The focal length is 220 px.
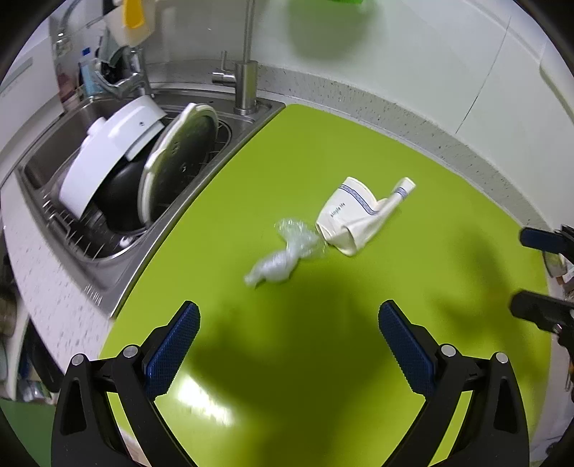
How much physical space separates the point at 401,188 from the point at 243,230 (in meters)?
0.148

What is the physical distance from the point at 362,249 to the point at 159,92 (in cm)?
53.7

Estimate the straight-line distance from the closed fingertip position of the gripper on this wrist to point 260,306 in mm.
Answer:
45

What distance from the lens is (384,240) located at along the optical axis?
0.214 m

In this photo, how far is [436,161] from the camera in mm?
326

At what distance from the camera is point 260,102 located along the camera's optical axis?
1.075 feet

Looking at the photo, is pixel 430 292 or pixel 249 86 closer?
pixel 430 292

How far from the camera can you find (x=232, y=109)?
318mm

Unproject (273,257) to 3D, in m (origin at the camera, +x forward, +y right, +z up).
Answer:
(0.168, -0.013, -0.011)

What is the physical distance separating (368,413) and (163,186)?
297 millimetres

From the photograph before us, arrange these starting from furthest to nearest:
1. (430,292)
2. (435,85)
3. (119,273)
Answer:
(435,85) > (430,292) > (119,273)

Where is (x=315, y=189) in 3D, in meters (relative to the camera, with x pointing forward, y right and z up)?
(0.236, 0.028, 0.059)

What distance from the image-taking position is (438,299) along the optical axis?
187 mm

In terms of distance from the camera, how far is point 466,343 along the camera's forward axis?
0.163m

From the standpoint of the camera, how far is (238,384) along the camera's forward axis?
5.27 inches

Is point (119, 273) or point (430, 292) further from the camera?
point (430, 292)

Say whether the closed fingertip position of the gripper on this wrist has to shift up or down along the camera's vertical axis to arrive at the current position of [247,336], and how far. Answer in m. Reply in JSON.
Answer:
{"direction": "down", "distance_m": 0.036}

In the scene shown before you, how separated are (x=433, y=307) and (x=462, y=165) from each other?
31.5 centimetres

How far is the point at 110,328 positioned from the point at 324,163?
0.964 feet

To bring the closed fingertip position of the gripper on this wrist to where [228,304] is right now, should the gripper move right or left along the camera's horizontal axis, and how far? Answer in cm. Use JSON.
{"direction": "left", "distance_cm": 4.8}

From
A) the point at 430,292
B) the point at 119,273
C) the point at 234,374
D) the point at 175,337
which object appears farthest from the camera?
the point at 430,292

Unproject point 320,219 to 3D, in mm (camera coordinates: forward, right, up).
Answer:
(191, 27, 21)

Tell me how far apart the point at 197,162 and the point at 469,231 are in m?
0.396

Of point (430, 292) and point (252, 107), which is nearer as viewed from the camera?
point (430, 292)

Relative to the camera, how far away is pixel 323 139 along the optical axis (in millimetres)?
289

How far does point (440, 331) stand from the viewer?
0.170 m

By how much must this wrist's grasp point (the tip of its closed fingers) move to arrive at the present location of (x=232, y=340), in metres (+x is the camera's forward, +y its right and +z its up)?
(0.020, -0.043, -0.038)
